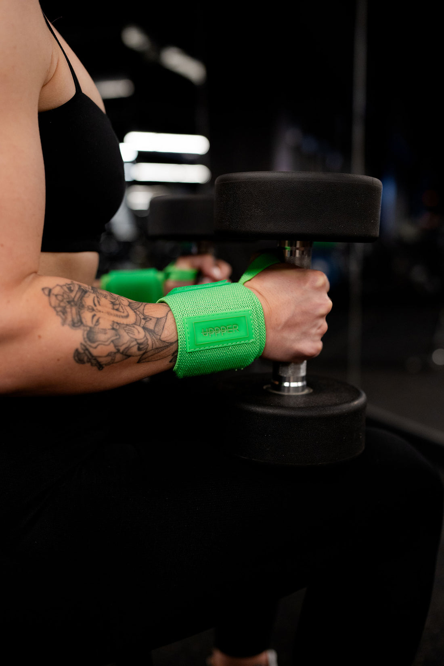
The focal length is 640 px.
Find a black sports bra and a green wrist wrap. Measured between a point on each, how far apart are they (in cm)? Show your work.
Black sports bra: pixel (78, 172), depth ≈ 56.8 cm
Green wrist wrap: pixel (219, 323), depth ≈ 52.9 cm
Difference in the image plane ≈ 18.5 cm
Depth difference = 56.8 - 52.9 = 3.9 cm
Total distance = √(difference in the image plane² + depth difference²) = √(18.5² + 3.9²) = 18.9 cm
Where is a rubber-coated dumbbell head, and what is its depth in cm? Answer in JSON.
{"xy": [297, 206], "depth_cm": 52.9}
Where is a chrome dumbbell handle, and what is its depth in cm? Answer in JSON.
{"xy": [292, 371], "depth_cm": 60.8}
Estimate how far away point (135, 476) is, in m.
0.553
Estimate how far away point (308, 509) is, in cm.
56.2
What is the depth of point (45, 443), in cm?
53.1
